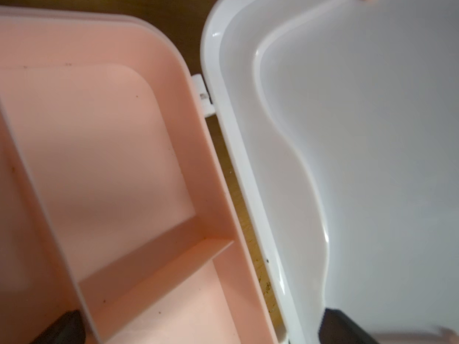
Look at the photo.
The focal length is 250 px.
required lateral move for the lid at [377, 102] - right
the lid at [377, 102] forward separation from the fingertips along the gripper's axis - 56mm
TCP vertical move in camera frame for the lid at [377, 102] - up
